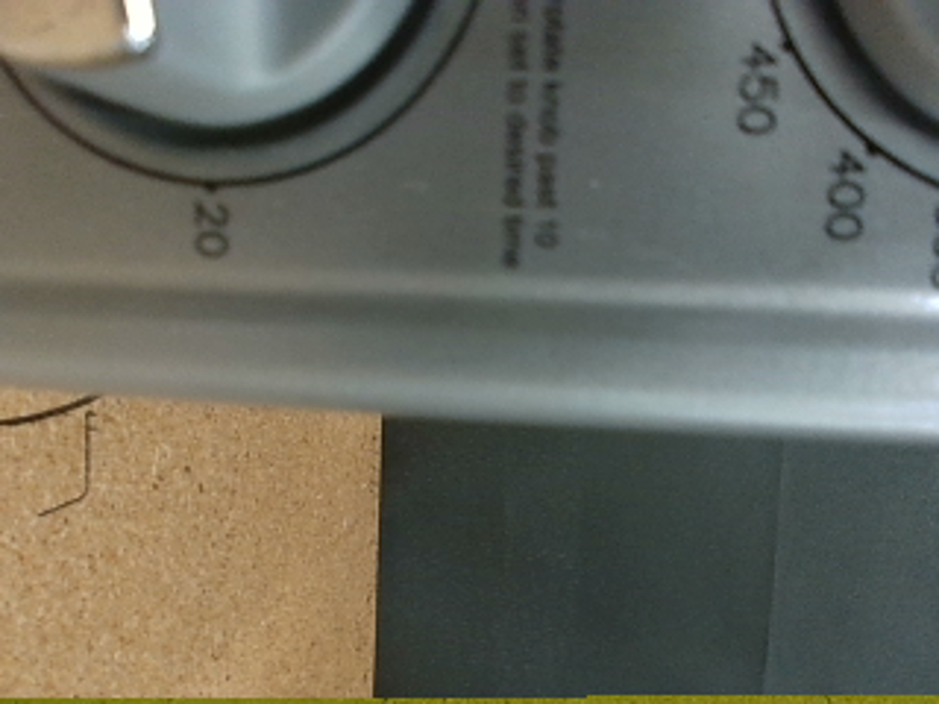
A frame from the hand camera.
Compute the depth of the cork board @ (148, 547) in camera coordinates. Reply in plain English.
It's 26.6 centimeters away.
